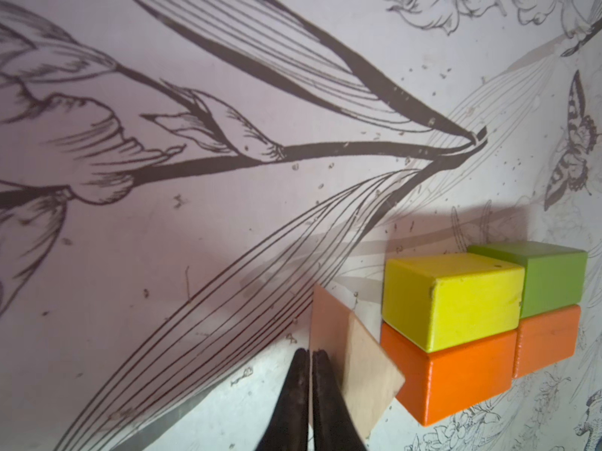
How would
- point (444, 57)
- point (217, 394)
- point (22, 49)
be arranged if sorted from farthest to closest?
point (444, 57), point (217, 394), point (22, 49)

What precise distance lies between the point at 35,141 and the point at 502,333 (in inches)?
7.49

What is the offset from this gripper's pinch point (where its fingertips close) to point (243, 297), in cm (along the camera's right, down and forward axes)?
(-2.7, -2.3, 0.5)

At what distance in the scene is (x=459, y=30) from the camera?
0.12 metres

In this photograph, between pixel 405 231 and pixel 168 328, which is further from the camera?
pixel 405 231

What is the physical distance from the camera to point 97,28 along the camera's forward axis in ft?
0.25

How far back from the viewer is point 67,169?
3.09 inches

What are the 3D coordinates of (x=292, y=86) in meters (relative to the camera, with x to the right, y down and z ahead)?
(-0.003, -0.051, 0.098)

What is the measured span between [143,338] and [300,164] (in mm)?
81

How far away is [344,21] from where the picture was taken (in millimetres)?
103

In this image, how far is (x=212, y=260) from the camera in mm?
96

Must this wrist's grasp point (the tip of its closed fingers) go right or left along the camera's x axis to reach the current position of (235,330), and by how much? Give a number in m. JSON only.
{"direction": "left", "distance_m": 0.030}

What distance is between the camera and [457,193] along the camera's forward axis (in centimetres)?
13.6

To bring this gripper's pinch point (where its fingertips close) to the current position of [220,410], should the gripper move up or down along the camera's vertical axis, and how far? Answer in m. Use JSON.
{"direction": "down", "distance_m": 0.019}

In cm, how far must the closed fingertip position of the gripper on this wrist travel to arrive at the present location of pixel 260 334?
2.4

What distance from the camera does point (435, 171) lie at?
0.13 metres

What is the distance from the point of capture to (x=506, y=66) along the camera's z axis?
139mm

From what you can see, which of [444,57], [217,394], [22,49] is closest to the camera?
[22,49]

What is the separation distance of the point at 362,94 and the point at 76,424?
0.15 meters

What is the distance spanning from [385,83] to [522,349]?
140mm

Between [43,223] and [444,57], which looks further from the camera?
[444,57]

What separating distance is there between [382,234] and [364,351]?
0.169 feet

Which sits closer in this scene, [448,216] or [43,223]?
[43,223]

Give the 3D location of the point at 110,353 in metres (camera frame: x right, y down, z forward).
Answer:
(-0.063, 0.040, 0.088)

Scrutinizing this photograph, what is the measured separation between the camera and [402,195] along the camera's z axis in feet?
0.40

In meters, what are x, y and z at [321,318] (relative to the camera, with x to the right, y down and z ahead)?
(0.009, 0.035, 0.103)

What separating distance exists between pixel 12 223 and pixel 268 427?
0.09 m
